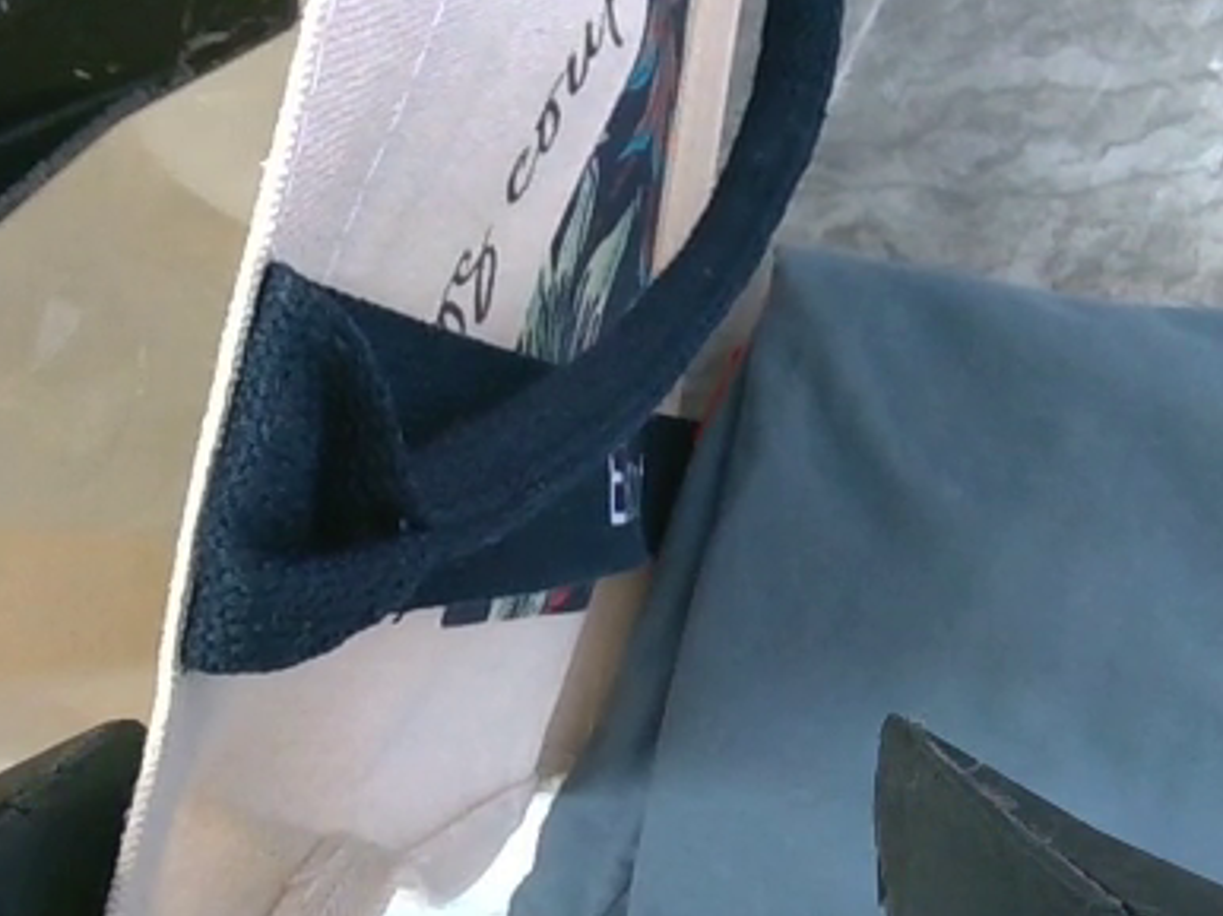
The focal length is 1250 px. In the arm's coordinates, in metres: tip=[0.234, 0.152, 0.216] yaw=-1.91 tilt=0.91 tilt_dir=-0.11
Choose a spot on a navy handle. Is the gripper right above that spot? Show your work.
Navy handle: at (467, 451)
Where the gripper would land: (722, 677)
Error right in the image ≈ 0.000 m
Error up in the image ≈ 0.034 m
Image right, in the arm's axes = (cos(yaw), sin(yaw)) = (cos(-1.91), sin(-1.91)) = (-0.333, -0.943)
Image up, in the arm's axes = (-sin(yaw), cos(yaw)) = (0.943, -0.333)
Move = error right × image right + error up × image up = 0.000 × (-0.333, -0.943) + 0.034 × (0.943, -0.333) = (0.032, -0.011) m
New position = tip + move = (0.234, 0.152) + (0.032, -0.011) = (0.266, 0.141) m
Distance to move = √(0.032² + (-0.011)²) = 0.034 m
Lined up (within 0.02 m)? 0.034 ≥ 0.02, so no
